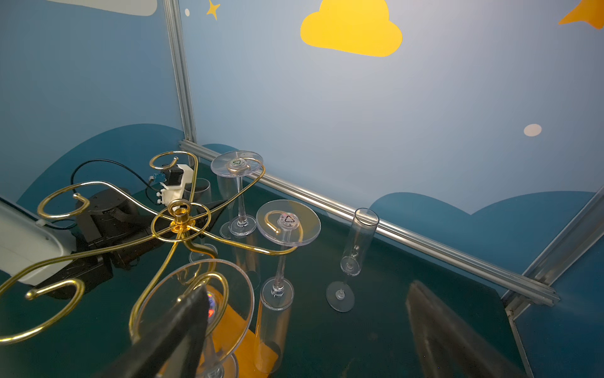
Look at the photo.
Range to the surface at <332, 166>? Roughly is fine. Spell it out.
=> Twenty-seven inches
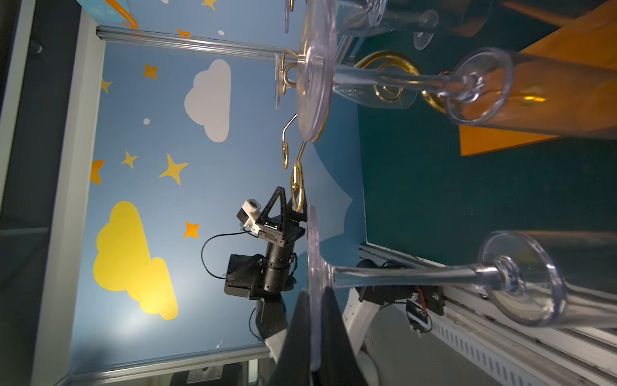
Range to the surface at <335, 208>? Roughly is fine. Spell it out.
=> Thirty-four inches
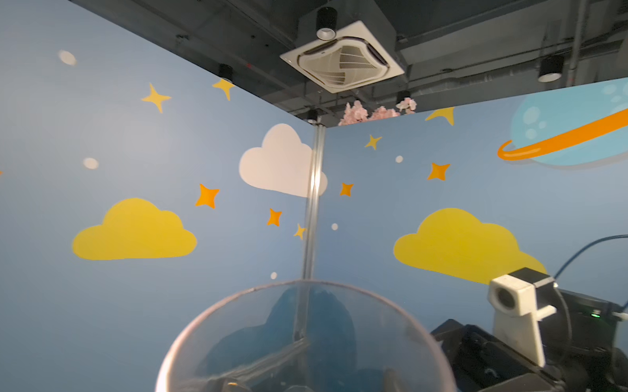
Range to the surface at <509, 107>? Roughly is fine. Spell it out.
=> Twenty-eight inches
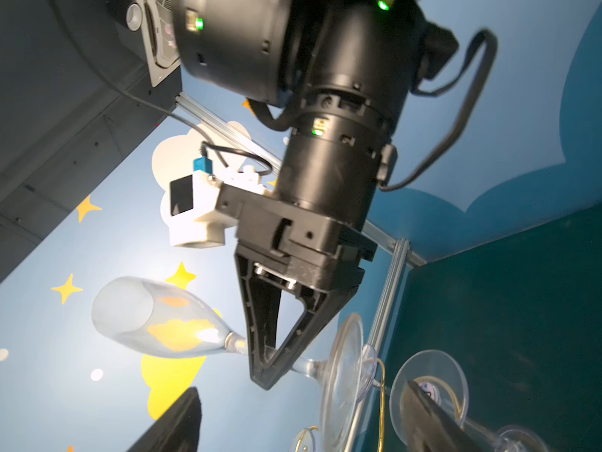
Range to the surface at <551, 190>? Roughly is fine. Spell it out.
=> Twenty-two inches
